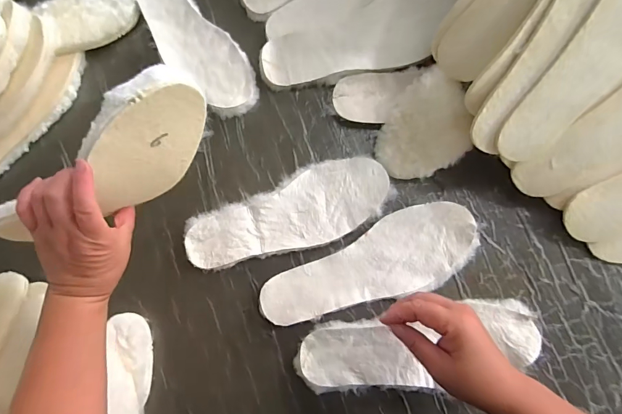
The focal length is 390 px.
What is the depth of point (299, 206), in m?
0.501
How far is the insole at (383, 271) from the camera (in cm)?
48.6
